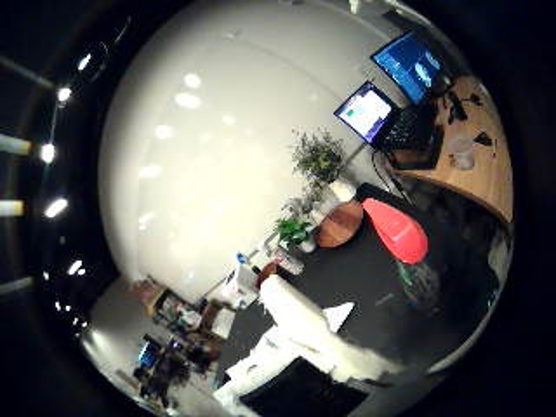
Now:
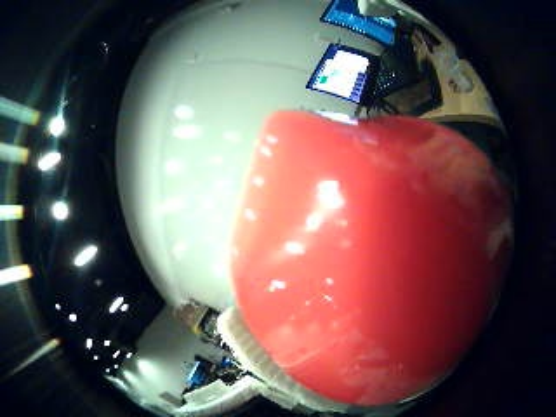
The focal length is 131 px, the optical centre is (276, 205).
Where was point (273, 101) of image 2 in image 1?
[296, 109]
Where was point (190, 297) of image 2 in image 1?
[148, 274]
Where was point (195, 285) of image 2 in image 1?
[157, 263]
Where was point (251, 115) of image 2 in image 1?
[270, 113]
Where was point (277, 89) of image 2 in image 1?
[303, 99]
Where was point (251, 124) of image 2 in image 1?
[268, 121]
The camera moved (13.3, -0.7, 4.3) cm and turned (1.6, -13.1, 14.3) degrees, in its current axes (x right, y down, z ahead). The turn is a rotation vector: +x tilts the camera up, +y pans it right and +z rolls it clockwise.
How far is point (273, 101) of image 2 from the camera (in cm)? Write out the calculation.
Match in image 1: (296, 109)
Lens distortion: too large to triangulate
Depth ~ 57.9 cm
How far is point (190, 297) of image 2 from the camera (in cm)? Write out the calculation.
Match in image 1: (148, 274)
Lens distortion: too large to triangulate
Depth ~ 182.7 cm
